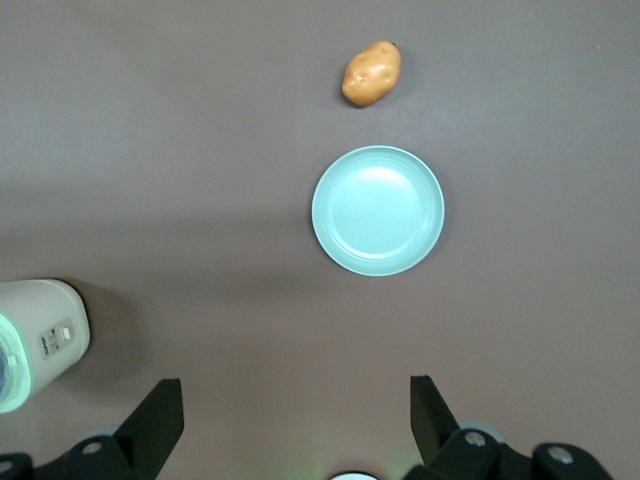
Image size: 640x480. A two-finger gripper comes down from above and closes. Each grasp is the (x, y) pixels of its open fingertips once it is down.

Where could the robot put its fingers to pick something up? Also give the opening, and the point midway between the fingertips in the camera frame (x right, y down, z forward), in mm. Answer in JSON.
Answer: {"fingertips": [[354, 50], [388, 102]], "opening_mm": 86, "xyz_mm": [68, -234, 547]}

